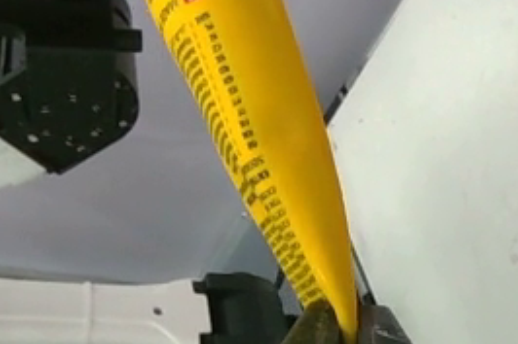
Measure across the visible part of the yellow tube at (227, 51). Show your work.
Actual size ≈ 2.3 cm
Opposite edges: (182, 68), (290, 30)
Size in the image = √((290 − 182)² + (68 − 30)²) = 114 px
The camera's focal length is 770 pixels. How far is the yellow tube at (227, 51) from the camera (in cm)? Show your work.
Distance = focal length × actual size ÷ size in the image = 770 × 2.3 ÷ 114 = 15.5 cm
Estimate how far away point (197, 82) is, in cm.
15.5
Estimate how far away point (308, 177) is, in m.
0.15
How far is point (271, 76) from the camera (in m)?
0.15
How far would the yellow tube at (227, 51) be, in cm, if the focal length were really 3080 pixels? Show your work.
Distance = focal length × actual size ÷ size in the image = 3080 × 2.3 ÷ 114 = 62.1 cm
